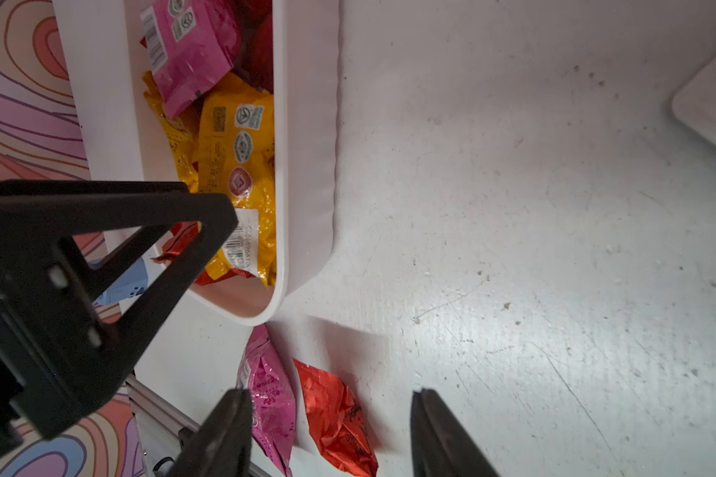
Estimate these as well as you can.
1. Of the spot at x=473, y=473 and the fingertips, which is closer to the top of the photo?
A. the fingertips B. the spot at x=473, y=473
A
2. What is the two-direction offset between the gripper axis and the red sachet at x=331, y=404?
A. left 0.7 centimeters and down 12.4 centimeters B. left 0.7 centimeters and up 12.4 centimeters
A
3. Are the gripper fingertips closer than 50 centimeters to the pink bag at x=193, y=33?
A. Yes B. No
A
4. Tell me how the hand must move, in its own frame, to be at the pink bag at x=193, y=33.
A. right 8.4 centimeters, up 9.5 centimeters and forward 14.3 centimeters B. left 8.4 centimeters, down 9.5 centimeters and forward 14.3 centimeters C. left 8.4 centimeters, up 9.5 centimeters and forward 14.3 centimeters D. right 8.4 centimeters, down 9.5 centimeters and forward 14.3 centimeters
C
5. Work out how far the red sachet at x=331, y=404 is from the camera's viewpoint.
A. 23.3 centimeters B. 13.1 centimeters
A
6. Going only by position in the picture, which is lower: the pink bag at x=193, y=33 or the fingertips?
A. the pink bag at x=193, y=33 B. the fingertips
B
